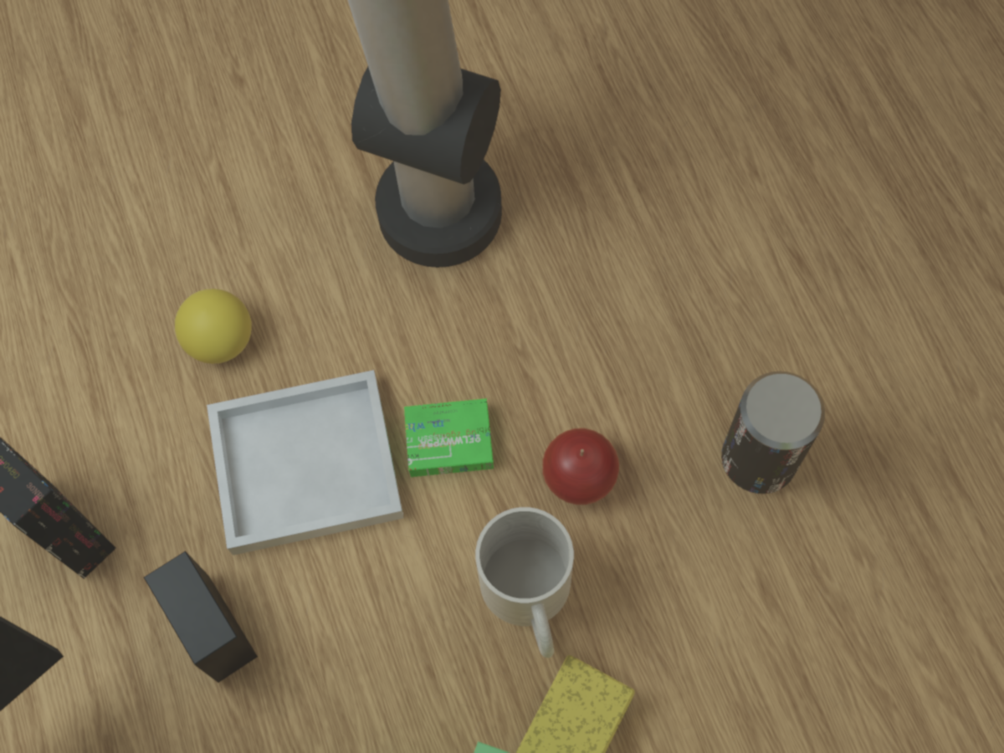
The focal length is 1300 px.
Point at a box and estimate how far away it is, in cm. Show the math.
Position in the image: (200, 617)
Edge pixels: (167, 562), (233, 672)
Apparent size = sqrt((233 - 167)^2 + (672 - 562)^2) = 128 px
Actual size ≈ 10.7 cm
Depth = focal length * actual size / apparent size = 1300 * 10.7 / 128 = 108.7 cm
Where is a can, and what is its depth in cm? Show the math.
Position in the image: (772, 432)
Edge pixels: (733, 417), (809, 447)
Apparent size = sqrt((809 - 733)^2 + (447 - 417)^2) = 82 px
Actual size ≈ 6.3 cm
Depth = focal length * actual size / apparent size = 1300 * 6.3 / 82 = 99.9 cm
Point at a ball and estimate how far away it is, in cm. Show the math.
Position in the image: (212, 325)
Edge pixels: (175, 326), (250, 326)
Apparent size = 250 - 175 = 75 px
Actual size ≈ 6.4 cm
Depth = focal length * actual size / apparent size = 1300 * 6.4 / 75 = 110.9 cm
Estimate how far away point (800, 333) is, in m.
1.174
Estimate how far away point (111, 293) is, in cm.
120.6
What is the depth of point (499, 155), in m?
1.254
